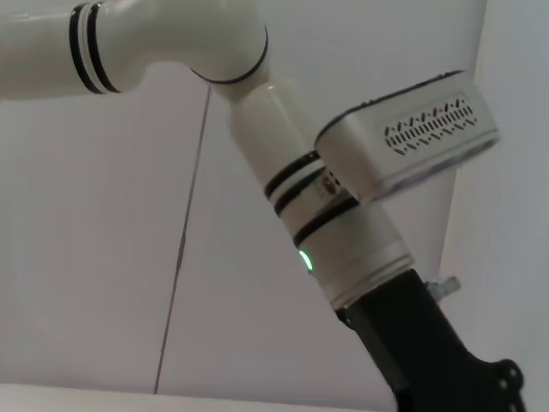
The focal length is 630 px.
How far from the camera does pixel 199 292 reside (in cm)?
77.3

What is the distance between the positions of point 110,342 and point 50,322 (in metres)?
0.07

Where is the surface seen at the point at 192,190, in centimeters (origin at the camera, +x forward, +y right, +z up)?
(76.3, -9.8, 1.8)

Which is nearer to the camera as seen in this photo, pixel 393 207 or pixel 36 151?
pixel 36 151

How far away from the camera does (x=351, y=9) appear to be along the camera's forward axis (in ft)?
2.68

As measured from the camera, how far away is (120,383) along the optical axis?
2.464 feet

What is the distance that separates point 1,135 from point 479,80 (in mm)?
609

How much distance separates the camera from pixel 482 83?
856mm

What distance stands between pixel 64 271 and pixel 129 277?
0.07 m

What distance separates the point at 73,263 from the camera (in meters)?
0.73

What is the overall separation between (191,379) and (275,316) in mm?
126

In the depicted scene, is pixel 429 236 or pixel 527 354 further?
pixel 429 236

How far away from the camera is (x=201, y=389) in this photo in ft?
2.56

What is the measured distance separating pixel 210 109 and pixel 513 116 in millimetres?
379

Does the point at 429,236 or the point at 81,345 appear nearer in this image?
the point at 81,345

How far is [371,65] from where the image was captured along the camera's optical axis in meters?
0.83

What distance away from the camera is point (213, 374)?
2.576 feet

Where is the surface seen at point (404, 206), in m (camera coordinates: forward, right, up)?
(0.860, 0.180, -0.001)

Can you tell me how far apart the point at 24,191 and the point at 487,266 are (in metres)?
0.56

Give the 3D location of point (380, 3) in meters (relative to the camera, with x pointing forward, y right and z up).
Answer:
(0.828, 0.139, 0.267)

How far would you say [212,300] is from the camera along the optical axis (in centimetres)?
77.9
